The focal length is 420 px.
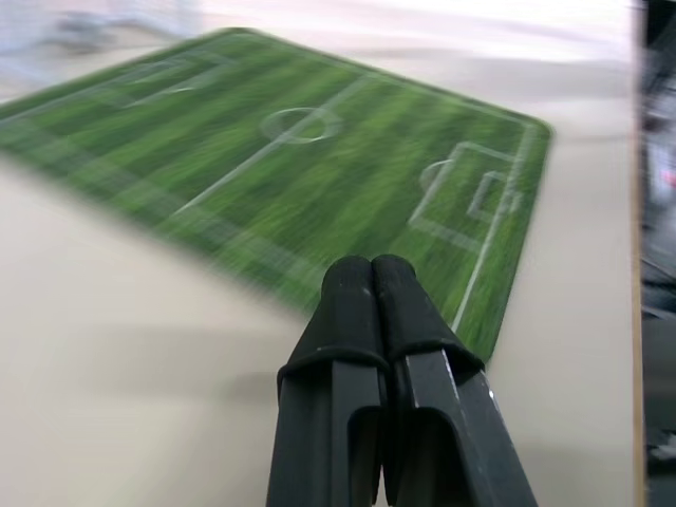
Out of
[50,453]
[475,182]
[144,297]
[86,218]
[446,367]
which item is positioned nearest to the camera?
[446,367]

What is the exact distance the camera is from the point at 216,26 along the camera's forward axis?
31.0 cm

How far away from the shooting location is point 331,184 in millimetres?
174

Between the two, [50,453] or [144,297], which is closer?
[50,453]

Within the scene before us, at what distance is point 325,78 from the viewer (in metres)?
0.257

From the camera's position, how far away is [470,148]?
0.207 metres

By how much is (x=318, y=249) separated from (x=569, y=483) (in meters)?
0.095

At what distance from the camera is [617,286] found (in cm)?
14.4

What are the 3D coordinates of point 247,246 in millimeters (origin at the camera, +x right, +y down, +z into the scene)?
(-31, -3, 142)

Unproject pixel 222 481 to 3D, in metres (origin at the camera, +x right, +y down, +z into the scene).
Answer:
(-0.025, 0.050, 0.090)

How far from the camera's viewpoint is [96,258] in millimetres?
134

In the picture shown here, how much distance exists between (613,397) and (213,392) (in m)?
0.107

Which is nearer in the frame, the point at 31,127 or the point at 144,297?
the point at 144,297

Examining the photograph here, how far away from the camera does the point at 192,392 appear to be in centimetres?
10.5

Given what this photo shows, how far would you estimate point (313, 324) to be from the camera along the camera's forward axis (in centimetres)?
7.3

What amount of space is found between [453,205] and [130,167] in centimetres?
13.4

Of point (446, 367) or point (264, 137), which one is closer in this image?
point (446, 367)

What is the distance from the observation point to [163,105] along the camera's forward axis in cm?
21.2

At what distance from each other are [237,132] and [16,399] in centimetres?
14.0

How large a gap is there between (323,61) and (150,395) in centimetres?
24.3

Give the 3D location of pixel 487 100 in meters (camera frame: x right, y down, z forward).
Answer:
(0.091, -0.094, 0.252)

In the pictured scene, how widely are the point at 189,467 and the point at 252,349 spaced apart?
33 mm

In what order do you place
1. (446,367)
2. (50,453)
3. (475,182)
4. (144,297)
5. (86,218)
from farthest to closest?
(475,182) > (86,218) > (144,297) > (50,453) > (446,367)
